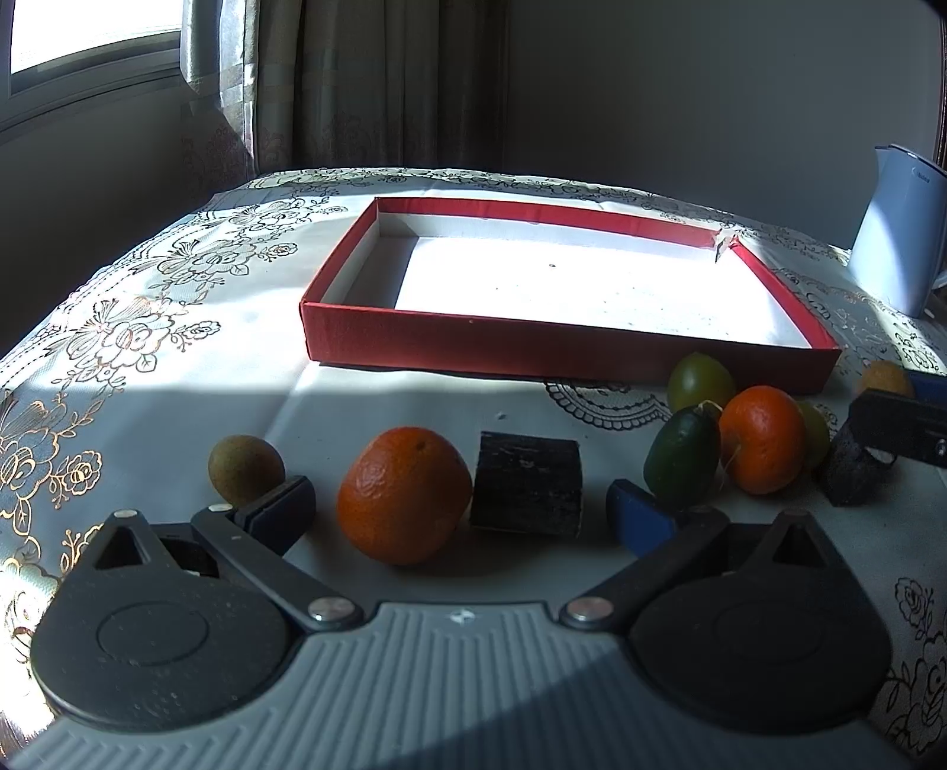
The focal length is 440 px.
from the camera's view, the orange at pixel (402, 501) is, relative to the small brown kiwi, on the right.
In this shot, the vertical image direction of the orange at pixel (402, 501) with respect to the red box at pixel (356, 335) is down.
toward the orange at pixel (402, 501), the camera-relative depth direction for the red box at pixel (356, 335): closer
